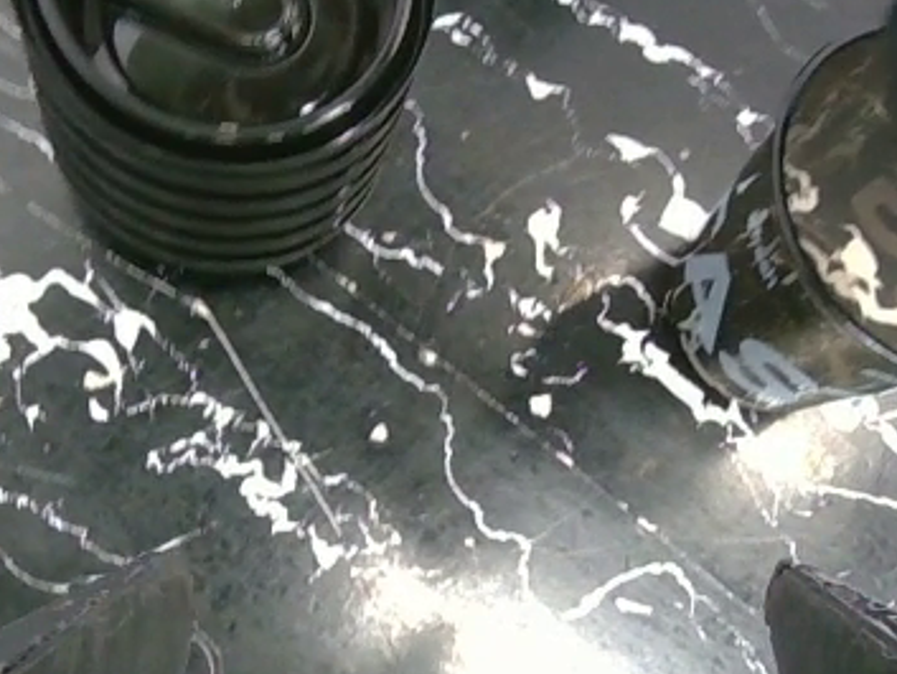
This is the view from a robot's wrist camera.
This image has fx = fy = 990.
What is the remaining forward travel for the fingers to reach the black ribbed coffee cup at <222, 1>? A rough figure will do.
14 cm
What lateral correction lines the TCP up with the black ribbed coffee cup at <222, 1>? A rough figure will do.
6 cm left
